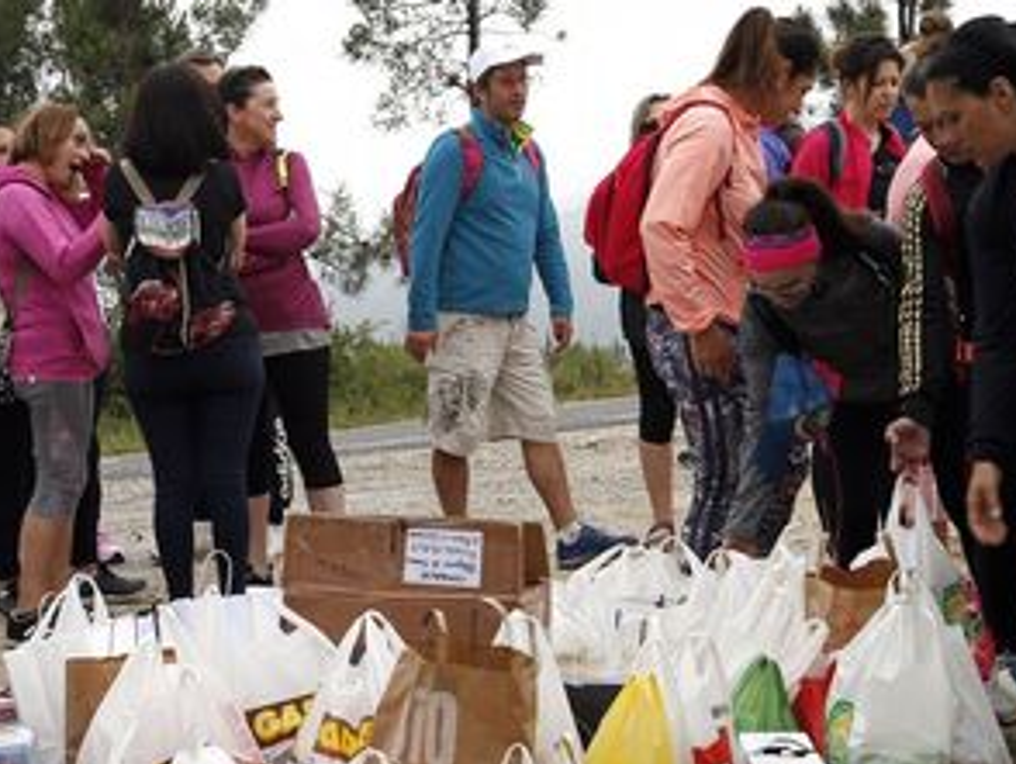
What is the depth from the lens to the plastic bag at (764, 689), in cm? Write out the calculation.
Edges: (764, 655), (764, 732)
Real span across the view ≈ 15.0 cm
Apparent span = 732 − 655 = 77 px
Focal length ≈ 2140 px
Distance = focal length × real span / apparent span = 2140 × 15.0 / 77 = 416.9 cm
